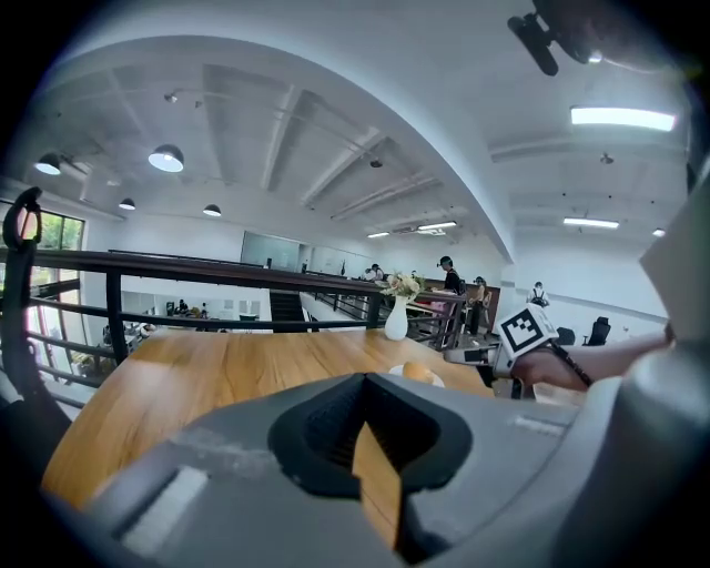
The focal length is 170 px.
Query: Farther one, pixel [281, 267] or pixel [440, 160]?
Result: pixel [281, 267]
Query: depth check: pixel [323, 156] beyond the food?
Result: yes
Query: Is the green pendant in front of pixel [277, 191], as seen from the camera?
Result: no green pendant in this image
